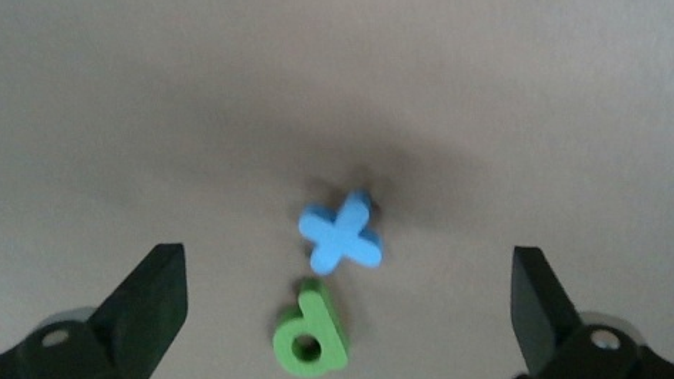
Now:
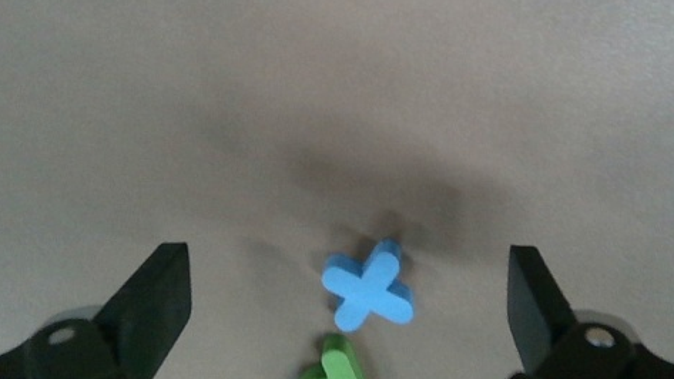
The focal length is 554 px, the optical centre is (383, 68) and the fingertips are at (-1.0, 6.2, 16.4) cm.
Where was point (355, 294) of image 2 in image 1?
[329, 240]
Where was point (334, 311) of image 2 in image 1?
[309, 256]
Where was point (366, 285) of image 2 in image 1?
[339, 232]
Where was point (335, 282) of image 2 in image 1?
[310, 230]
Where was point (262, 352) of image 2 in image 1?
[244, 295]
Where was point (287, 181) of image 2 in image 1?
[265, 142]
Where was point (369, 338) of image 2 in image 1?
[342, 280]
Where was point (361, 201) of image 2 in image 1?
[334, 157]
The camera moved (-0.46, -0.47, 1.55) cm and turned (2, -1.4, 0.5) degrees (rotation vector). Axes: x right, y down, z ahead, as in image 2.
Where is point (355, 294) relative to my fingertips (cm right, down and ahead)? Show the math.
In image 1: (329, 240)
Lens distortion: small
With the camera's turn undone = (329, 240) rotated by (-2, 1.4, -0.5) degrees = (344, 261)
Parallax in y = 261 - 294 = -33 px
Pixels from centre = 261 - 68 = 193 px
Depth = (focal length * move down - pixels from centre * move ahead) / parallax = (554 * (-0.47) - 193 * 1.55) / (-33) = (-260.38 - 299.15) / (-33) = -559.53 / (-33) = 17.0 cm
Right of the camera = (x - centre x) * depth / focal length = (355 - 383) * 17.0 / 554 = -0.9 cm
Down from the camera = (y - centre y) * depth / focal length = (294 - 68) * 17.0 / 554 = 6.9 cm
Offset = (right, down, depth) - fingertips = (-0.9, 6.9, 17.0) - (-1.0, 6.2, 16.4) = (0.1, 0.7, 0.6) cm
Between the fingers? yes
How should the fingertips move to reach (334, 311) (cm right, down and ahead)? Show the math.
In image 1: (309, 256)
Lens distortion: small
With the camera's turn undone = (309, 256) rotated by (-2, 1.4, -0.5) degrees = (324, 278)
Parallax in y = 278 - 311 = -33 px
Pixels from centre = 278 - 68 = 210 px
Depth = (focal length * move down - pixels from centre * move ahead) / parallax = (554 * (-0.47) - 210 * 1.55) / (-33) = (-260.38 - 325.5) / (-33) = -585.88 / (-33) = 17.8 cm
Right of the camera = (x - centre x) * depth / focal length = (334 - 383) * 17.8 / 554 = -1.6 cm
Down from the camera = (y - centre y) * depth / focal length = (311 - 68) * 17.8 / 554 = 7.8 cm
Offset = (right, down, depth) - fingertips = (-1.6, 7.8, 17.8) - (-1.0, 6.2, 16.4) = (-0.6, 1.6, 1.4) cm
Between the fingers? maybe
